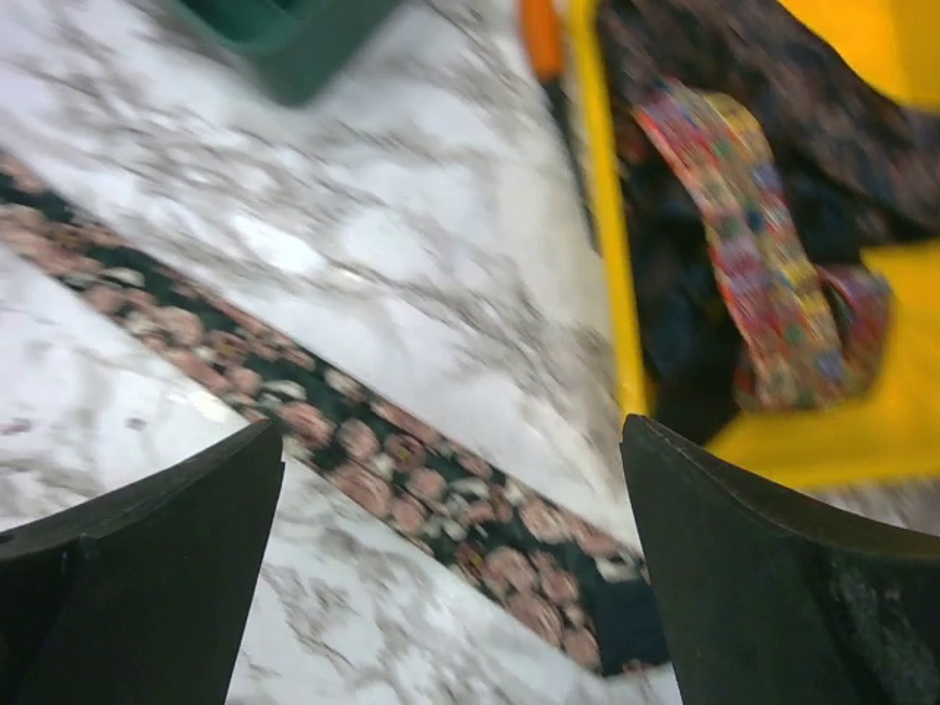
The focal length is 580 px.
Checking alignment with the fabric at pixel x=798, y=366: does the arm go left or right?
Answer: right
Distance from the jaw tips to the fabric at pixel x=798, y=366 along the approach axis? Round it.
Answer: 12 cm
